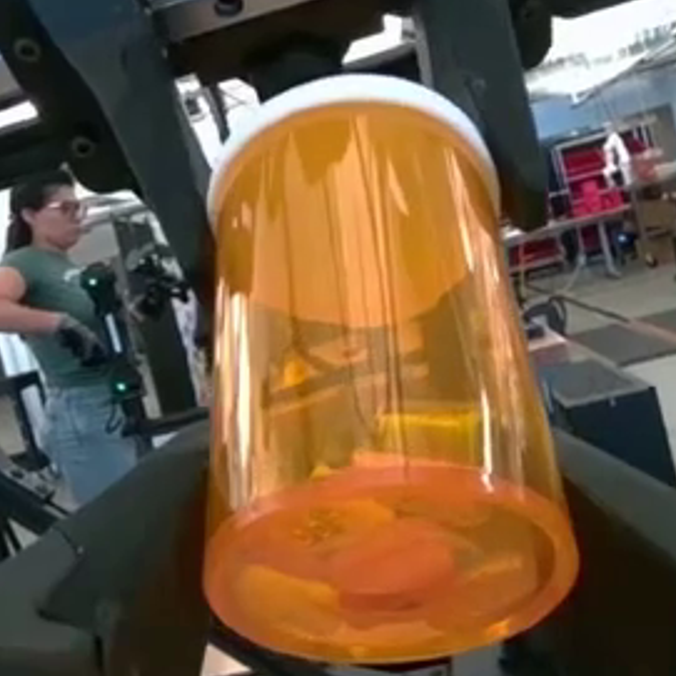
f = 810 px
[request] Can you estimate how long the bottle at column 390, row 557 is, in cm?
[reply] 7.5 centimeters
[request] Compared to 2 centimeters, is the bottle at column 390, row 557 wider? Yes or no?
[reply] yes
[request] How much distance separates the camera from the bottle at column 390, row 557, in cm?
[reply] 8.1 centimeters
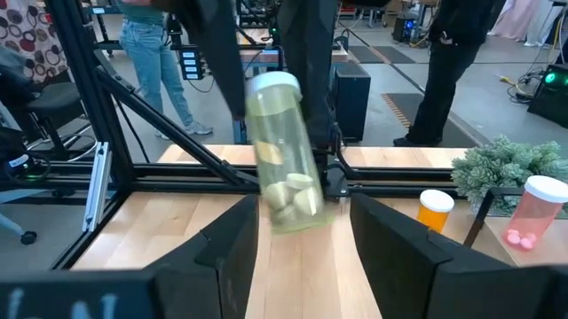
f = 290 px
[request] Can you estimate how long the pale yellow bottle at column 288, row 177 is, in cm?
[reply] 6.4 centimeters
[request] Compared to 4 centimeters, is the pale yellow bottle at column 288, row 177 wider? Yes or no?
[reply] no
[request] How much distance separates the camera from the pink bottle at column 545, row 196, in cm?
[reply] 21.3 centimeters
